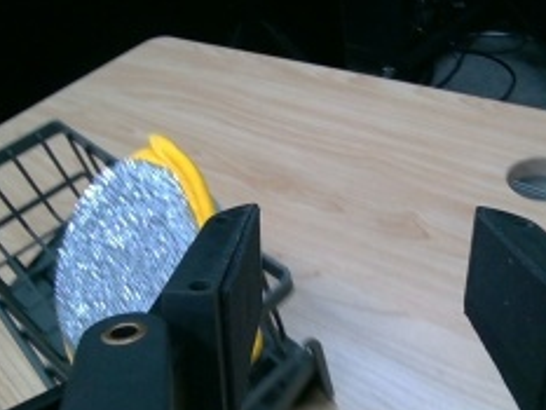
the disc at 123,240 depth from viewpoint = 0.226 metres.
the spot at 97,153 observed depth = 0.311 metres.
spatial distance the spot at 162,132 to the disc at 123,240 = 0.307 metres.
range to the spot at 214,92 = 0.556 metres.
